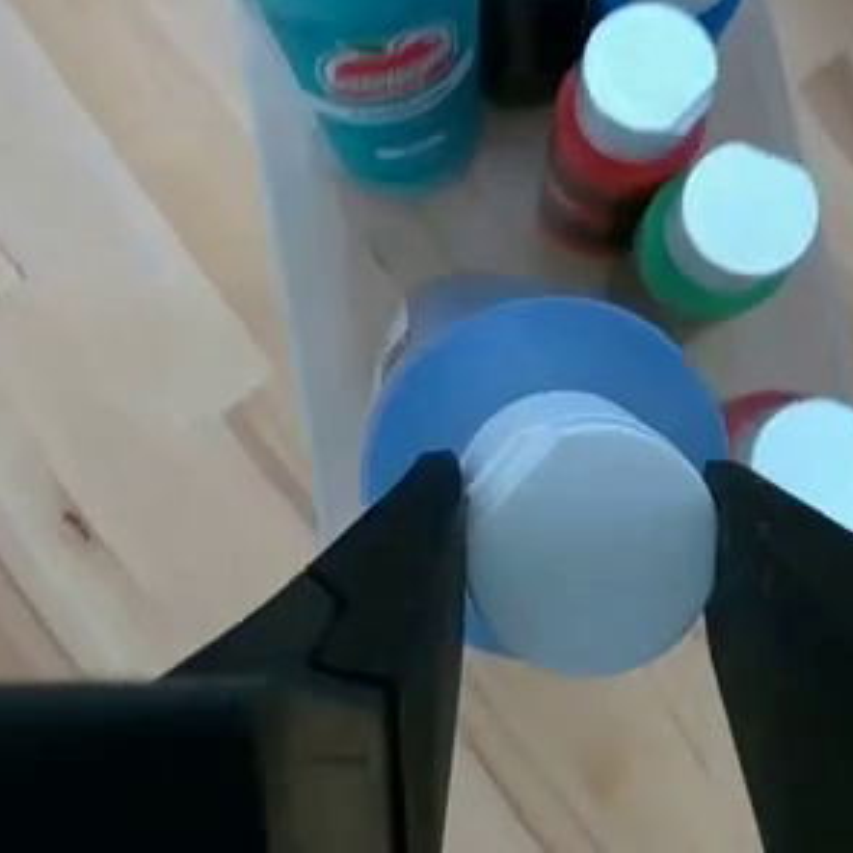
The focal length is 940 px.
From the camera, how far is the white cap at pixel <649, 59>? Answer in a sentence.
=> The white cap at pixel <649, 59> is at a depth of 18.7 cm.
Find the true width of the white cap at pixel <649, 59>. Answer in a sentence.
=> Edge to edge, the white cap at pixel <649, 59> spans 2.6 cm.
